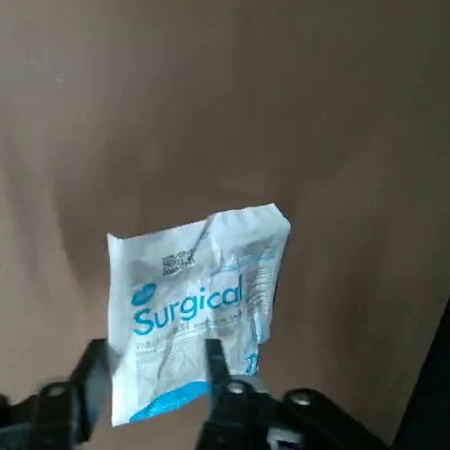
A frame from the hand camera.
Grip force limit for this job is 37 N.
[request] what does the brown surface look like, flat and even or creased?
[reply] It looks mostly plain with soft creases and shadowy patches.
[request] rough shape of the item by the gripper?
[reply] roughly rectangular, crumpled
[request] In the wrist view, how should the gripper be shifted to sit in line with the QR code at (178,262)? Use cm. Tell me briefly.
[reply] Just 0.9 centimeters right and 4.5 centimeters up.
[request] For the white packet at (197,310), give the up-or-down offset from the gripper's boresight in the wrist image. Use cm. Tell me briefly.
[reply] Should be 2.4 centimeters up.
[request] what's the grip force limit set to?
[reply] The grip force limit is 37 N.
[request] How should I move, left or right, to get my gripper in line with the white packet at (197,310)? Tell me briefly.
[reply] Right.
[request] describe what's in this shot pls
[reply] A white and blue packet labelled Surgical lies on a brown surface, with black gripper fingers at the bottom of the frame.
